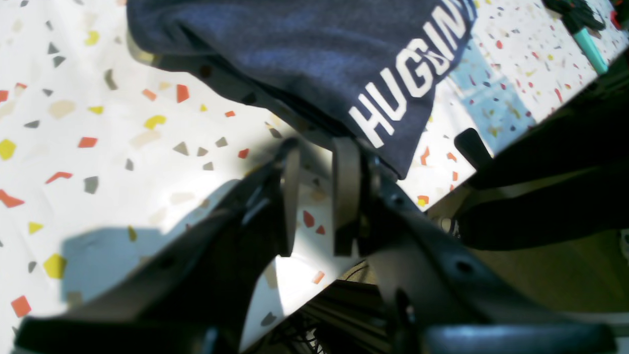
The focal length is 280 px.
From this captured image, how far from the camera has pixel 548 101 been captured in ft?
1.067

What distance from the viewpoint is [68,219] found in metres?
0.149

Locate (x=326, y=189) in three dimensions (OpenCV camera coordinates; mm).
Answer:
(9, 9, 200)

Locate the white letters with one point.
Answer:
(398, 99)

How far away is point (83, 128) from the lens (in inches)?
6.44

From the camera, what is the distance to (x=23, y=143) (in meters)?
0.153

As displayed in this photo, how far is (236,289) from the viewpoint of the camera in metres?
0.082

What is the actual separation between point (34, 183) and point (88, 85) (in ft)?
0.210

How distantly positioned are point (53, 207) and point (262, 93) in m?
0.139

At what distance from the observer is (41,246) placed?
143 millimetres

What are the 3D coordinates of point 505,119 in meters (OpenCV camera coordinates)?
(0.208, -0.062, 0.290)

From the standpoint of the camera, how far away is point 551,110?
1.058ft

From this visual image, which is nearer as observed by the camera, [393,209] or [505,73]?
[393,209]

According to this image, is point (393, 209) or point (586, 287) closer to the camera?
point (393, 209)

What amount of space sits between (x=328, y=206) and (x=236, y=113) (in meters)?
0.093

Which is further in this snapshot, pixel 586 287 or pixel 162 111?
pixel 586 287

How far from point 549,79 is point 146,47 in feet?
1.447

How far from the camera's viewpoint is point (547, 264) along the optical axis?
1.184m
